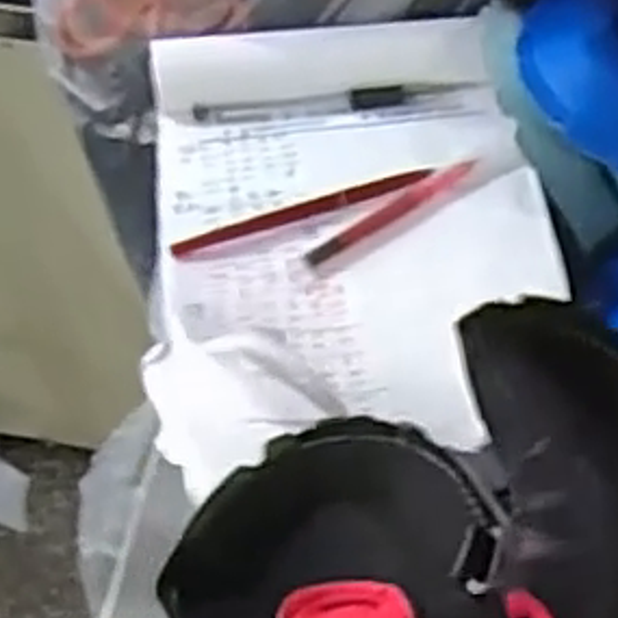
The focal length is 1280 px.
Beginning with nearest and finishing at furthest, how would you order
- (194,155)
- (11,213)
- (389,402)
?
(389,402) → (194,155) → (11,213)

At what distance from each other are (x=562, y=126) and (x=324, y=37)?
5.89 inches

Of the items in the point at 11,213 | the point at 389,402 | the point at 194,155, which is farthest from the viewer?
the point at 11,213

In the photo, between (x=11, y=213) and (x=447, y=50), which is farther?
(x=11, y=213)

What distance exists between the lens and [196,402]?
60.3 cm

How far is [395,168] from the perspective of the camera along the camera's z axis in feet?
2.218

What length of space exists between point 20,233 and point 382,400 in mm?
752

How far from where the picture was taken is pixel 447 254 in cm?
63.9

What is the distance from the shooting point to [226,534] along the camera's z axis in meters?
0.520

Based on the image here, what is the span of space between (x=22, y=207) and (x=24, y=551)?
20.65 inches

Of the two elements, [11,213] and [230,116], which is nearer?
[230,116]

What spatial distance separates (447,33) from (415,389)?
22.4 cm

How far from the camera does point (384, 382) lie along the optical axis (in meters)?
0.597

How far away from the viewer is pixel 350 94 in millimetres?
711

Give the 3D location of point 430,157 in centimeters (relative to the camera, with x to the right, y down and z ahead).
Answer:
(6.4, -7.8, 67.9)

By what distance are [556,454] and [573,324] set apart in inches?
5.45

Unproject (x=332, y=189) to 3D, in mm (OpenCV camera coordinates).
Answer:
(13, -61, 676)

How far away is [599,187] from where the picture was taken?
70.5cm

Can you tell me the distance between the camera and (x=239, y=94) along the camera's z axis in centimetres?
71.0

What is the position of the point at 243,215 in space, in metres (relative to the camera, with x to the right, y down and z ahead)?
(-0.033, -0.047, 0.665)

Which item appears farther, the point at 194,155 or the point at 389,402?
the point at 194,155

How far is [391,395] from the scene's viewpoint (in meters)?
0.592

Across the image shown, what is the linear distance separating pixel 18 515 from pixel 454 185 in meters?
1.066
